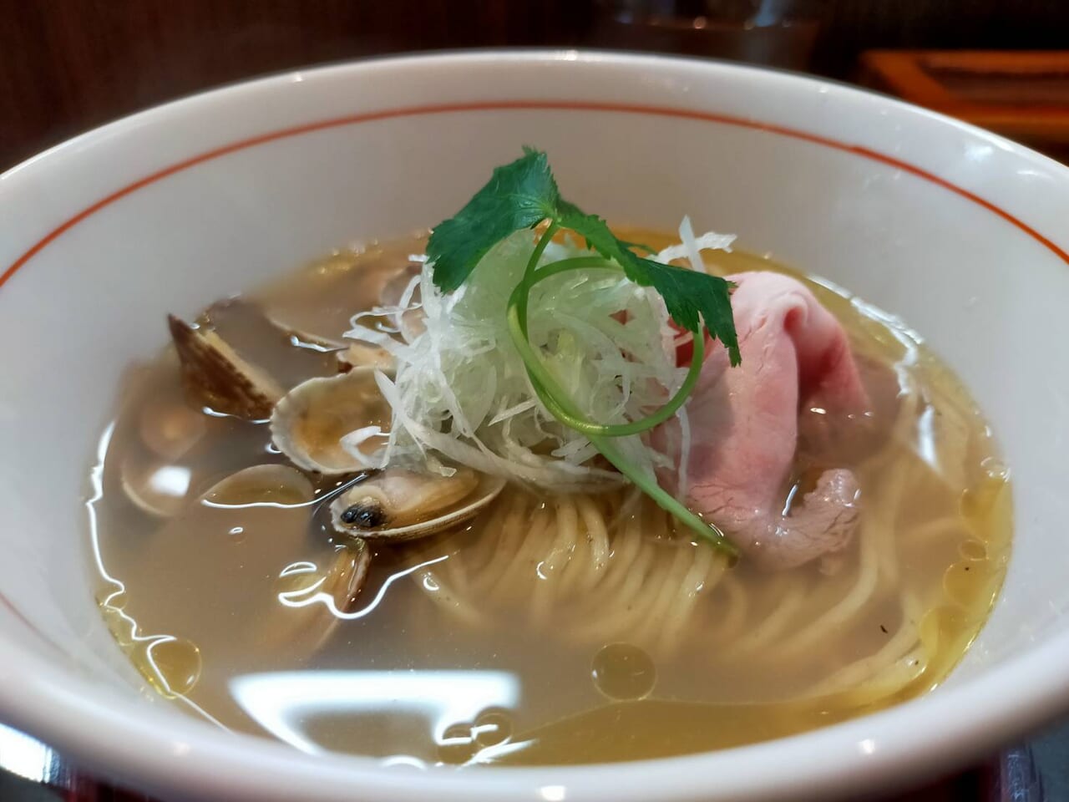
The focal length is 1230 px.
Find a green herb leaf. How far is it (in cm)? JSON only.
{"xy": [676, 289], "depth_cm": 20.2}
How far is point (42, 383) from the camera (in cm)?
21.3
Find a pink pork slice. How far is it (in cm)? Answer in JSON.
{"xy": [771, 424], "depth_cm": 22.3}
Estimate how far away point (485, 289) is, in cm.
21.7
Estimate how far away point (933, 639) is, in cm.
20.1
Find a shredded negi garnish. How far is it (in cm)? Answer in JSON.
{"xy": [545, 344], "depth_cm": 21.6}
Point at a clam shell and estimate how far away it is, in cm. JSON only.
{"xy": [412, 503], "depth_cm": 21.3}
